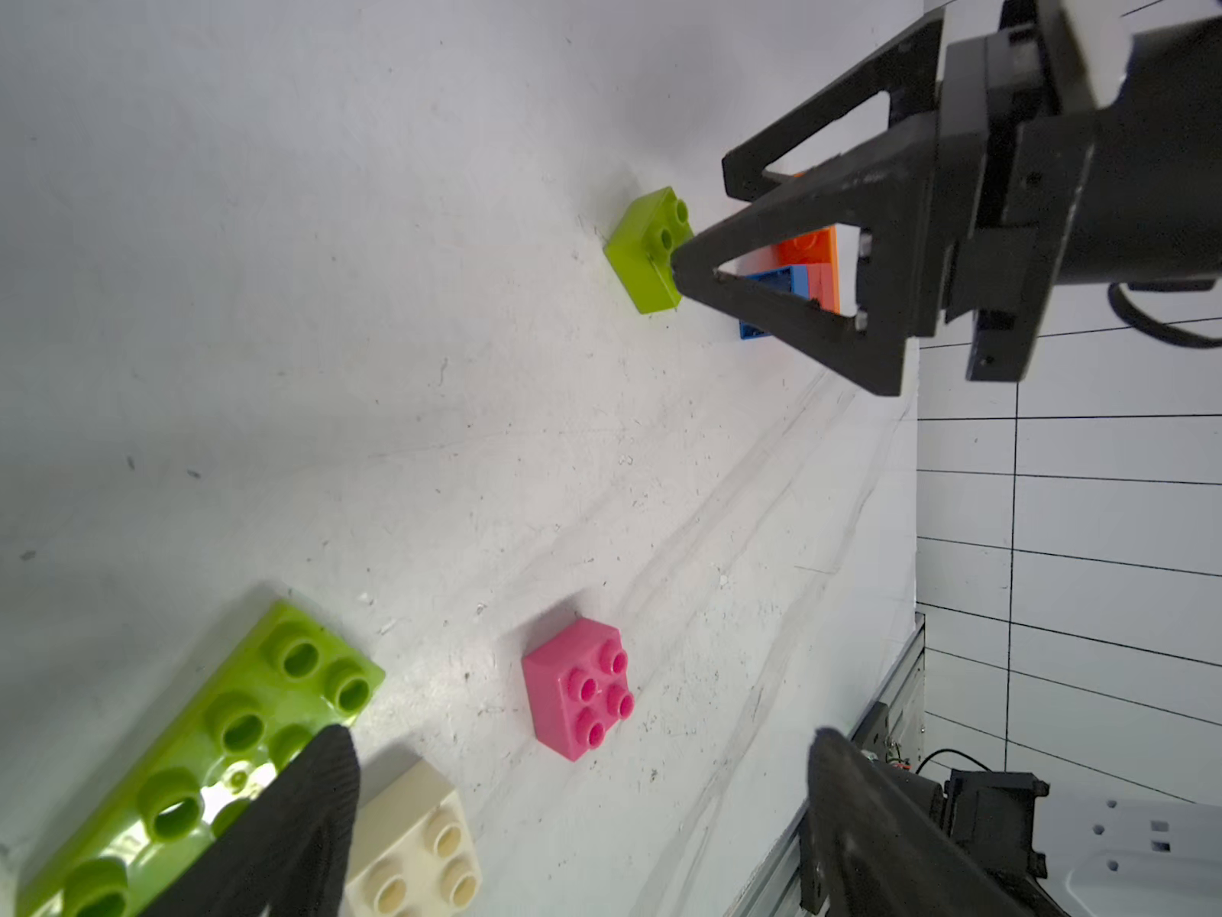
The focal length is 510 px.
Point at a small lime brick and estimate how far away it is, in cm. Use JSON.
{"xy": [647, 247], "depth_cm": 19.6}
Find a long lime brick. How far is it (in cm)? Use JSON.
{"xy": [202, 763], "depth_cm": 10.6}
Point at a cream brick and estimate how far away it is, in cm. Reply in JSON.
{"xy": [412, 849], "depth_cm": 13.2}
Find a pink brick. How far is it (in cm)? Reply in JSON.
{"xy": [578, 686], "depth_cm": 17.0}
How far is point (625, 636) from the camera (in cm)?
22.2
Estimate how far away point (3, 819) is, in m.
0.09
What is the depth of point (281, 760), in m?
0.12
